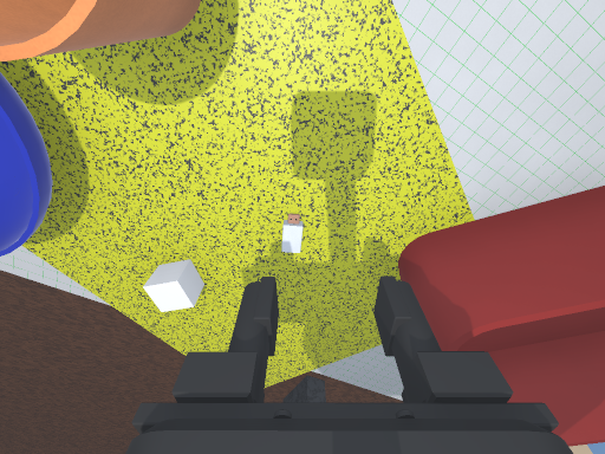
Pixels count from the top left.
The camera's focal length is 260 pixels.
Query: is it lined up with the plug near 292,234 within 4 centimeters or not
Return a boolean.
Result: true
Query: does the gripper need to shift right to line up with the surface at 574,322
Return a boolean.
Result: true
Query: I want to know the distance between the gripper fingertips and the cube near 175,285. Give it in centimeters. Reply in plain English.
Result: About 11.8 centimeters straight-line.
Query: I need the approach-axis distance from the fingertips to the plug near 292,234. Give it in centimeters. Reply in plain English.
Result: 6.3 centimeters or so.
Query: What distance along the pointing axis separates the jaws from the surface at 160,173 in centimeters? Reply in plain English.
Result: The surface at 160,173: 7.2 centimeters.
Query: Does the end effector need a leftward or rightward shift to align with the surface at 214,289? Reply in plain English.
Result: Left, that's it.
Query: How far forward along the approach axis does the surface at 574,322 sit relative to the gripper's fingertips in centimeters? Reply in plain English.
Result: 6.7 centimeters along the approach axis.
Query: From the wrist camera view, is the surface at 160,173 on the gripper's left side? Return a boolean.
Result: true
